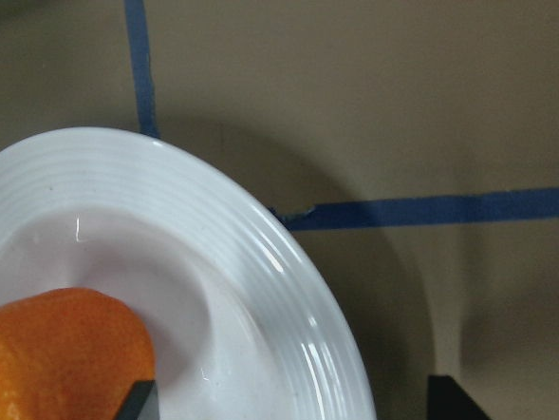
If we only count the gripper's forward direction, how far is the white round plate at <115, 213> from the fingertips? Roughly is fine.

2 centimeters

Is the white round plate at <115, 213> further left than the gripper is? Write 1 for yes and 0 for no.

1

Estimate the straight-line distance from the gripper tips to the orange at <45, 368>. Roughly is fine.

9 centimeters

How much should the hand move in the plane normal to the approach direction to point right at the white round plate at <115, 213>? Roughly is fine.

left: 7 centimeters; up: 6 centimeters

